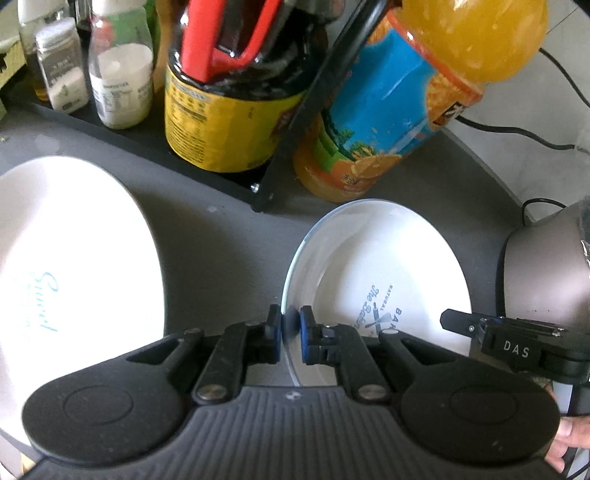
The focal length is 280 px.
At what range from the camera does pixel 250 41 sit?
0.380 ft

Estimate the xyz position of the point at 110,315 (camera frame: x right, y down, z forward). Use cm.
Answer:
(-12.6, 4.7, 15.6)

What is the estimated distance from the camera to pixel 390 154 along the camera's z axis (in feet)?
0.584

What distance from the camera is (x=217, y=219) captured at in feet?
0.718

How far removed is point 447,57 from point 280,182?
18.0 cm

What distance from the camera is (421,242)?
0.660 feet

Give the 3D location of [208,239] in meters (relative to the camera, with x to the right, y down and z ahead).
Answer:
(-0.067, -0.007, 0.211)

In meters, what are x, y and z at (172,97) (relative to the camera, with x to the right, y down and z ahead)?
(-0.078, -0.097, 0.146)

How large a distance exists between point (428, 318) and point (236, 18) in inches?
9.68

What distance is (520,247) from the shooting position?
0.294 meters

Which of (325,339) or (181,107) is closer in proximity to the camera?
(325,339)

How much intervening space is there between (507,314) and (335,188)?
29.8 centimetres

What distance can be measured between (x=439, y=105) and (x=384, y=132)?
43mm

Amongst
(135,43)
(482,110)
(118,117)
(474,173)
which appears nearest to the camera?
(135,43)

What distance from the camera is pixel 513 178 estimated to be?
0.328 metres

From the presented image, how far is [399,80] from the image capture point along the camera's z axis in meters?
0.124

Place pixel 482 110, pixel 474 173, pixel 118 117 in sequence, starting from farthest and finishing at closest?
pixel 474 173 → pixel 482 110 → pixel 118 117

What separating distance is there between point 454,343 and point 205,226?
0.225m

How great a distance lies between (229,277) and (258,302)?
0.031 metres

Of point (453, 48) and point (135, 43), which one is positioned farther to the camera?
point (135, 43)

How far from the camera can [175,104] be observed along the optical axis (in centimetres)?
14.7

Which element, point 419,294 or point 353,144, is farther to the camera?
point 419,294

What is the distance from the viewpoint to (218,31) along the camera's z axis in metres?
0.099
